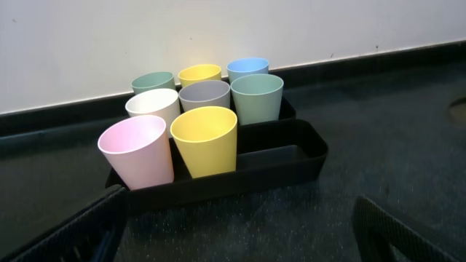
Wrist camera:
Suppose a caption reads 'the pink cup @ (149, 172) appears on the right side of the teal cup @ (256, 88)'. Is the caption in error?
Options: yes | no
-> yes
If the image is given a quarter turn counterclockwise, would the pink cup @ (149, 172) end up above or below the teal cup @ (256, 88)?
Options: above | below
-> below
